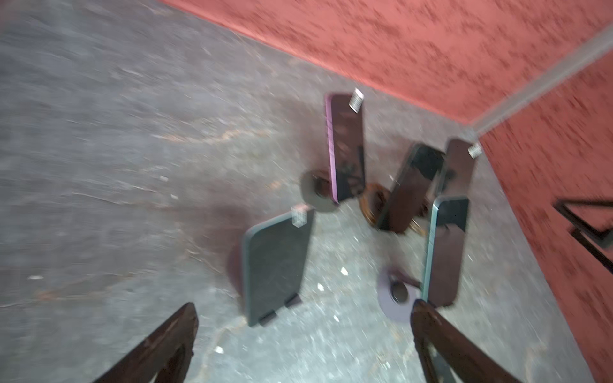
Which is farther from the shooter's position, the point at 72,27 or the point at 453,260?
the point at 72,27

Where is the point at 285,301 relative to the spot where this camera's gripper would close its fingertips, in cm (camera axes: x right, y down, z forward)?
(-2.2, 7.6, 17.0)

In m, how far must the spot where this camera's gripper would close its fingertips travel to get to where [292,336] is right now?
0.216

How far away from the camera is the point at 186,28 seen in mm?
425

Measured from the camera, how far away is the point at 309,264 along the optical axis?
1.050 feet

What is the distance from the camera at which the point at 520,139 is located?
683mm

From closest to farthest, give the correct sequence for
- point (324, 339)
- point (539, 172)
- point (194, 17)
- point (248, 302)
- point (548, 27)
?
point (248, 302)
point (324, 339)
point (194, 17)
point (548, 27)
point (539, 172)

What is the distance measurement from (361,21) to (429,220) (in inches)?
18.18

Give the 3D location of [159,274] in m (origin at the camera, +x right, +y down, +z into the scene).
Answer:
(-0.165, 0.091, 0.246)

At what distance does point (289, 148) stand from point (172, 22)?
1.072 feet

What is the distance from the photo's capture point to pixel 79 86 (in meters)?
0.299

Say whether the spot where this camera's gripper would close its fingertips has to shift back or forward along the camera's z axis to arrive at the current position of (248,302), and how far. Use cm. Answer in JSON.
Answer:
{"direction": "forward", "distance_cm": 11.4}

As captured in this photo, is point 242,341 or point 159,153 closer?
point 242,341

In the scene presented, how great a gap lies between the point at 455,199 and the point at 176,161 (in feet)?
1.246

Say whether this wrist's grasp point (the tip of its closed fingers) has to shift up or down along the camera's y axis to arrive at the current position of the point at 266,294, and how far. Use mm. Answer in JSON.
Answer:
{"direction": "down", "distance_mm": 49}

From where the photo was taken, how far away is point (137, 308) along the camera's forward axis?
227 millimetres

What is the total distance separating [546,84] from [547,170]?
239mm

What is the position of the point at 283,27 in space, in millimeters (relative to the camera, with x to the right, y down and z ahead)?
(-49, -356, 505)

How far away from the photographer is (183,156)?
31.5 centimetres

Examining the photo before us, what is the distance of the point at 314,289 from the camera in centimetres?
30.8

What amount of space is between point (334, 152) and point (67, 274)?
322mm

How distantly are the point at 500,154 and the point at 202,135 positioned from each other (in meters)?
0.910

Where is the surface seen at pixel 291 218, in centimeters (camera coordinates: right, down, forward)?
(-1.1, 2.3, 18.2)

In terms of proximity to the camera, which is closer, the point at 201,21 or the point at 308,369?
the point at 308,369

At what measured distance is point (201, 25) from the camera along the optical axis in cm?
44.7

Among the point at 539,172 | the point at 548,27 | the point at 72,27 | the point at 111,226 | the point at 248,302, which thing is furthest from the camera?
the point at 539,172

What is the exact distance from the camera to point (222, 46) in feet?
1.456
